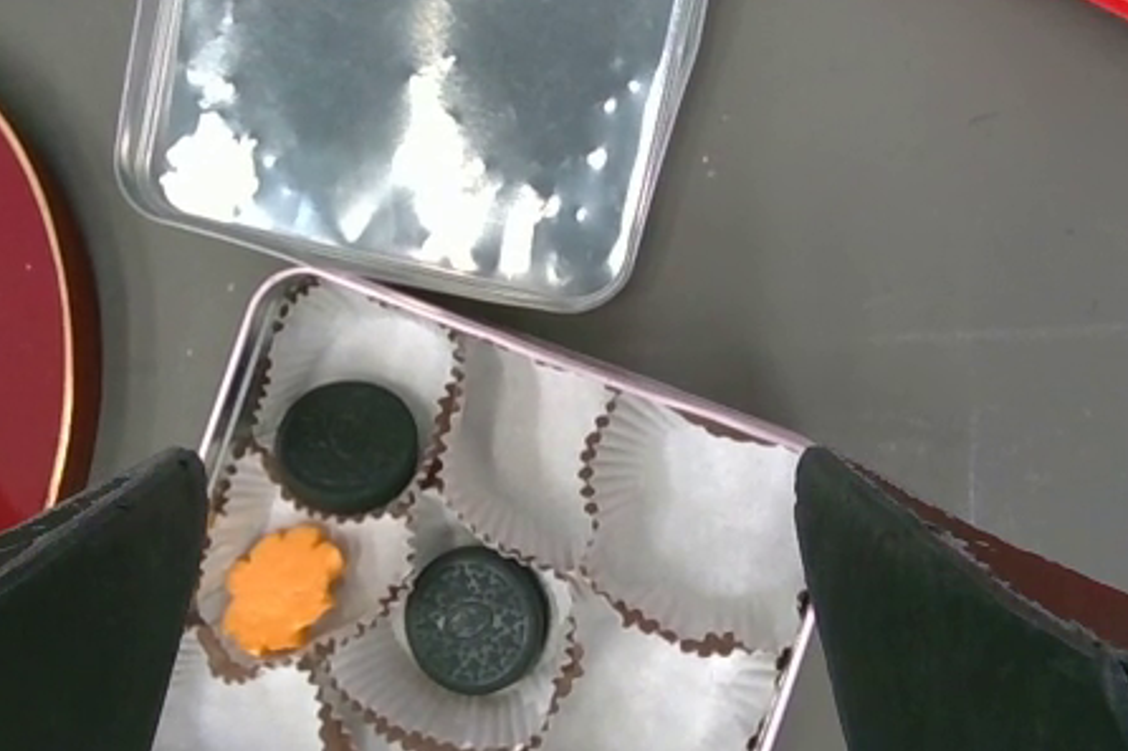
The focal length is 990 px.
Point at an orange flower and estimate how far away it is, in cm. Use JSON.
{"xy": [284, 585], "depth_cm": 32.0}
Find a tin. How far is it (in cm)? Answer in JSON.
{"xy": [691, 529], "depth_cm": 29.4}
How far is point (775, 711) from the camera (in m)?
0.254
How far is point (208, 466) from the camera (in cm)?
30.7
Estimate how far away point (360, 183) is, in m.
0.334
